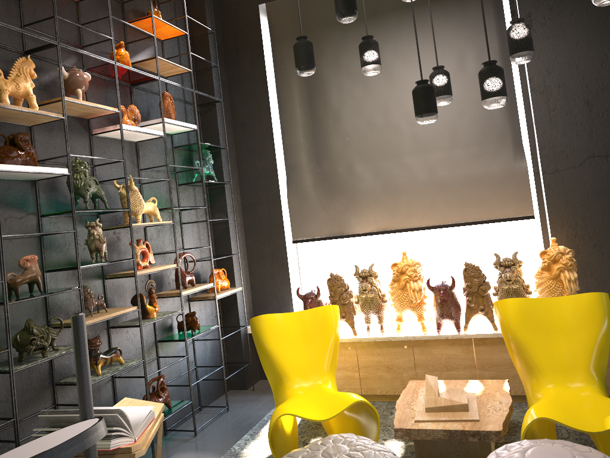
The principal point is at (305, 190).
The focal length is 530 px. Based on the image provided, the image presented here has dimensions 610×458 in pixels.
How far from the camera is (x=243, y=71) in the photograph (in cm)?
531

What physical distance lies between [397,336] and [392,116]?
6.34 ft

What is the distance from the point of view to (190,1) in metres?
5.20

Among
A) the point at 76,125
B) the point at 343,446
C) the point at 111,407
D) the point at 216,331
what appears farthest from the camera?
the point at 216,331

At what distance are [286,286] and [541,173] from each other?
8.21 feet

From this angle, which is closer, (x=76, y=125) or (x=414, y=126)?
(x=76, y=125)

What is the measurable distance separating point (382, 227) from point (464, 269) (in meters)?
1.05

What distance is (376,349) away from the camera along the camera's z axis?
419 centimetres

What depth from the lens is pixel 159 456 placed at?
282cm

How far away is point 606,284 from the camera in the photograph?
3989 millimetres

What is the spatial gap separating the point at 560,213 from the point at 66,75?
3692 millimetres

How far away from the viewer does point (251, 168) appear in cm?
528

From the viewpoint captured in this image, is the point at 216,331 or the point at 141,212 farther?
the point at 216,331

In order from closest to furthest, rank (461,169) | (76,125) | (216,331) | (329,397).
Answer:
(329,397) < (76,125) < (461,169) < (216,331)

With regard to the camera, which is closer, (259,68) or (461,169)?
(461,169)

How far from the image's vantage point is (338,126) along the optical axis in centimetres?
494

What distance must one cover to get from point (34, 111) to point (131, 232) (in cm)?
101

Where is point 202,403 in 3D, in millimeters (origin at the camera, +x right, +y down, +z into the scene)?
(-886, 1831, 4542)

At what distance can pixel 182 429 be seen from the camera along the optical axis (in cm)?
414

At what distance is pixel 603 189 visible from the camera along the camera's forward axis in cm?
400

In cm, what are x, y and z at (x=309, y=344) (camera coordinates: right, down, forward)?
(3, 108, 368)

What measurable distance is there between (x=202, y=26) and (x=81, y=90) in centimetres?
207

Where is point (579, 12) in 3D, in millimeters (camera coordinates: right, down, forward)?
(2124, -1373, 4071)
